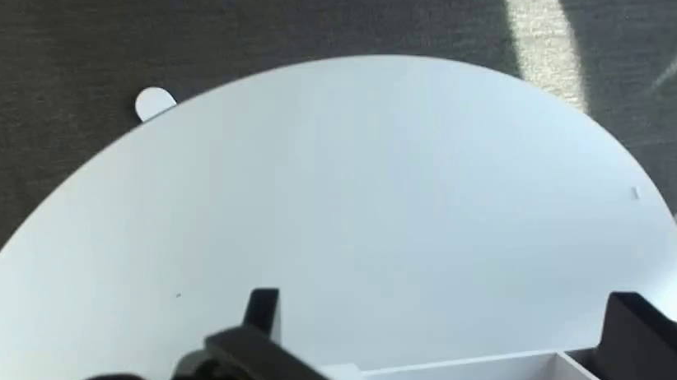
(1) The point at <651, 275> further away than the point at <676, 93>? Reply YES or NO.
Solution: NO
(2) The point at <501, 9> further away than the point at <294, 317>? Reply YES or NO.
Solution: YES
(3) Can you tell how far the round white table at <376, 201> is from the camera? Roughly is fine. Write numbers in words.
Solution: six hundred sixty-five millimetres
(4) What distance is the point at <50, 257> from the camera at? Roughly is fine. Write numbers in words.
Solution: six hundred forty-two millimetres
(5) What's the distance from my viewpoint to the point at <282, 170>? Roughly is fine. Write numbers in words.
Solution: six hundred thirty-seven millimetres
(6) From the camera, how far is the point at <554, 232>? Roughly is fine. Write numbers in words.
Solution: seven hundred seventeen millimetres
